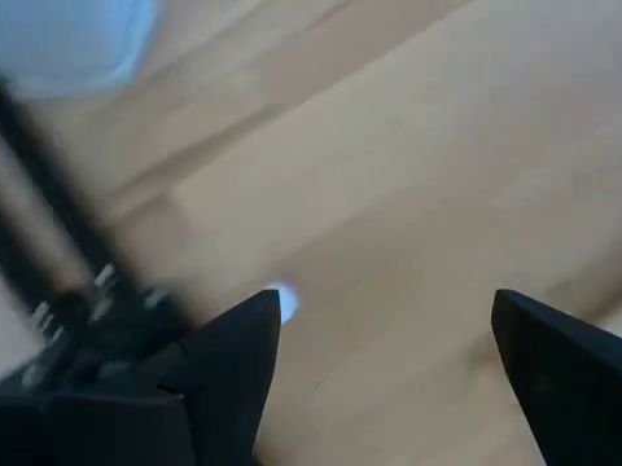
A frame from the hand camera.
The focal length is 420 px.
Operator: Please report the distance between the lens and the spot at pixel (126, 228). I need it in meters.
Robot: approx. 0.339 m
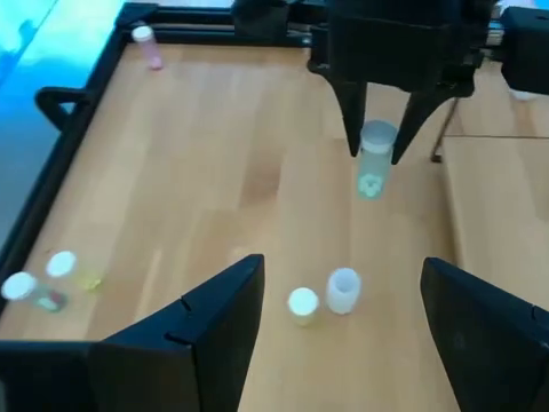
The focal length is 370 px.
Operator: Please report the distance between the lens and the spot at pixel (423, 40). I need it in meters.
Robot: approx. 0.136 m
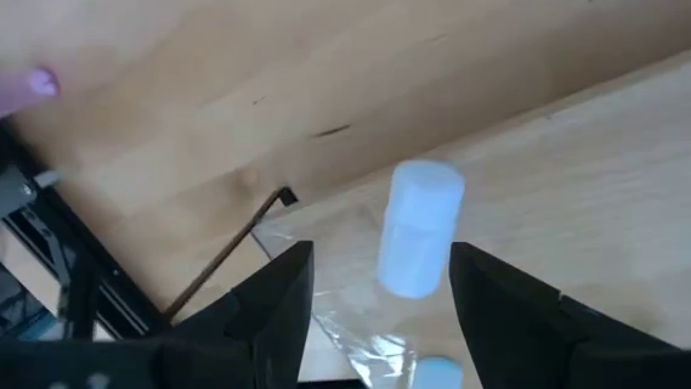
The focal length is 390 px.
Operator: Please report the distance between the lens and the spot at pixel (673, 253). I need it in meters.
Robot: approx. 0.173 m
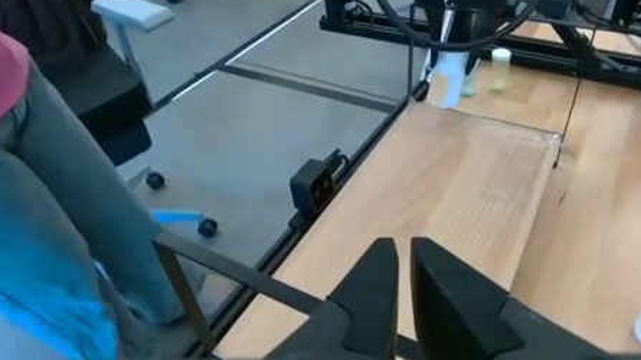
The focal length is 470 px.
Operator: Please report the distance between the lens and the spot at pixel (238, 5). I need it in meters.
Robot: approx. 3.486 m
